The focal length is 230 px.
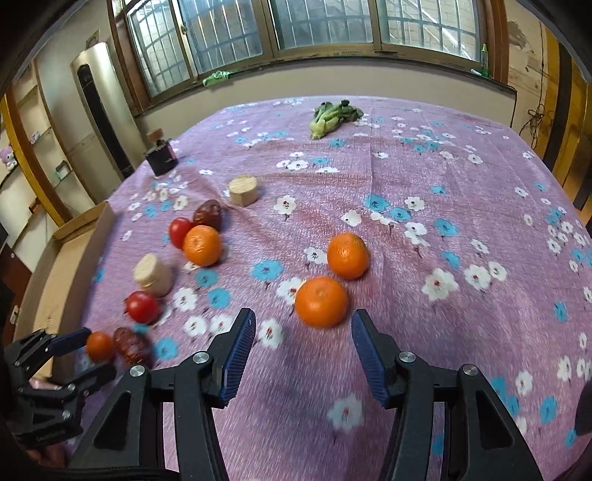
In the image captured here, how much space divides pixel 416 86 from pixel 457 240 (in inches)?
44.56

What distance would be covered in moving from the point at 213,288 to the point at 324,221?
11.2cm

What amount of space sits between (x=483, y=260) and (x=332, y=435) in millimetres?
177

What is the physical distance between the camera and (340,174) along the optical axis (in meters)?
0.24

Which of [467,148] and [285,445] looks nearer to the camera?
[285,445]

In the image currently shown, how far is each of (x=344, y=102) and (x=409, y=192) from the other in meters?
0.30

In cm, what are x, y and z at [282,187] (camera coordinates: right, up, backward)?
(-2.1, 7.5, -24.6)

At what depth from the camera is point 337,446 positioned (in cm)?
9.4

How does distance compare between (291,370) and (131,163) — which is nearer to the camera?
(291,370)

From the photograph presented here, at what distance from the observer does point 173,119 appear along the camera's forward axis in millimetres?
1376

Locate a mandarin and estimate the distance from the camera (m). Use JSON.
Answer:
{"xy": [321, 301], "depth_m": 0.135}

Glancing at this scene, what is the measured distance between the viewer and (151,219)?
0.886ft

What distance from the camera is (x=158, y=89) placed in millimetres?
1355

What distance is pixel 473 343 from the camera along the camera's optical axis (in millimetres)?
113

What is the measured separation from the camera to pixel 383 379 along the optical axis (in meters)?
0.07

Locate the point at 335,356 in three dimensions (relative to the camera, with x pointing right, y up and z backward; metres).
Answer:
(0.021, -0.063, -0.131)

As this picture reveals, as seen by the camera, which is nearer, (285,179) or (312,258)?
(312,258)

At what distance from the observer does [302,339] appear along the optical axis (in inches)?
5.58
